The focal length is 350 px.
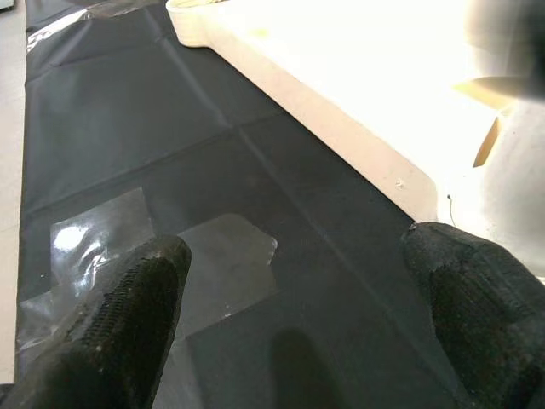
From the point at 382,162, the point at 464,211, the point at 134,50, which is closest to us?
the point at 464,211

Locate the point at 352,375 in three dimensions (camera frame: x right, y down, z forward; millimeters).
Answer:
(35, 81, 161)

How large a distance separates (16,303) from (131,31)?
372mm

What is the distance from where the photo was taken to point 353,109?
221 millimetres

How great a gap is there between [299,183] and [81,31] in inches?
16.80

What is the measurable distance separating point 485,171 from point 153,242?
131 millimetres

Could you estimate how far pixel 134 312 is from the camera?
0.069 metres

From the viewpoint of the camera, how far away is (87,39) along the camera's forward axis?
1.464ft

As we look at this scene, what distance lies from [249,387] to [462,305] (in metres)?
0.124

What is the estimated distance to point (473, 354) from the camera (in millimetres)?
69

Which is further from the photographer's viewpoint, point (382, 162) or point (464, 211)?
point (382, 162)

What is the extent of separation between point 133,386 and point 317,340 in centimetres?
12.3

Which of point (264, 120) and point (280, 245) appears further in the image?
point (264, 120)

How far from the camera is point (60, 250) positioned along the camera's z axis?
231 mm

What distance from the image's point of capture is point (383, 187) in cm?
21.3

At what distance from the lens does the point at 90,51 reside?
42.0 centimetres

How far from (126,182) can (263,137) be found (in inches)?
4.39

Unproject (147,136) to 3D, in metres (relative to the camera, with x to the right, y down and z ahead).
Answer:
(-0.111, -0.057, 0.296)

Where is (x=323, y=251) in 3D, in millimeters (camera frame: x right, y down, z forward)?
(27, 29, 204)

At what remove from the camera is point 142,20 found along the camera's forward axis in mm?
468

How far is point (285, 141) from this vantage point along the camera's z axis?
0.269m

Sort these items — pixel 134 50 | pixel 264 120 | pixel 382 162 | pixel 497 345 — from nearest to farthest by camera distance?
1. pixel 497 345
2. pixel 382 162
3. pixel 264 120
4. pixel 134 50

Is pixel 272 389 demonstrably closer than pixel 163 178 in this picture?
Yes
